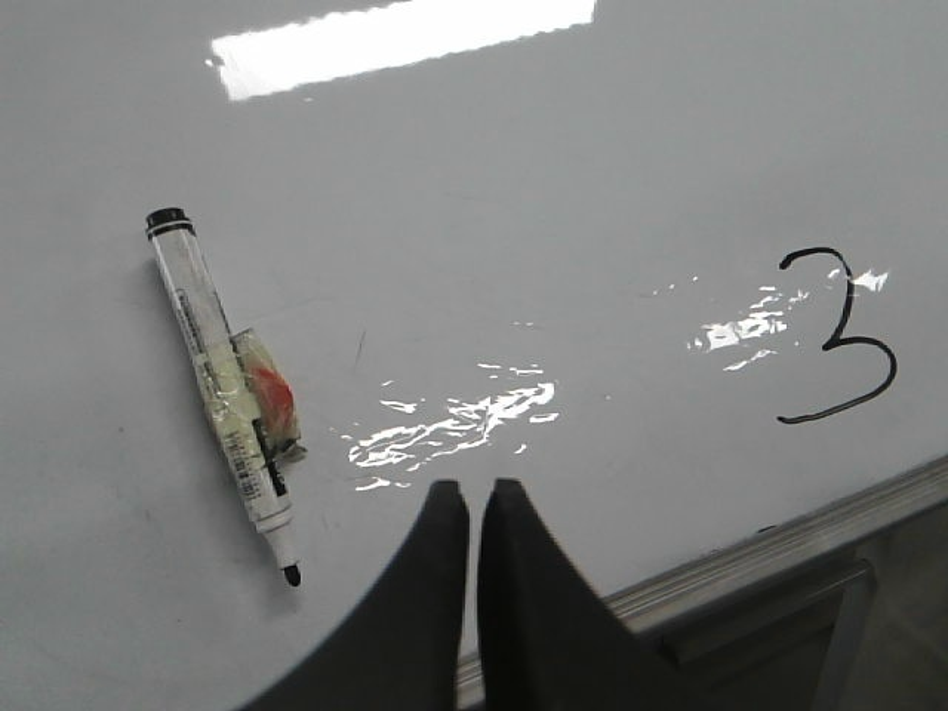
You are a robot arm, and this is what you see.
- Distance of the marker from the lens (centimetres)?
- 25cm
- Is the marker more than 3cm in width? Write 1 for yes and 0 for no.
- 0
- What is the true length of the marker, not its size in pixels (centimetres)?
- 14cm
- What distance separates the marker at (x=231, y=408) from the whiteboard at (x=501, y=248) (centimetres)?
- 13cm
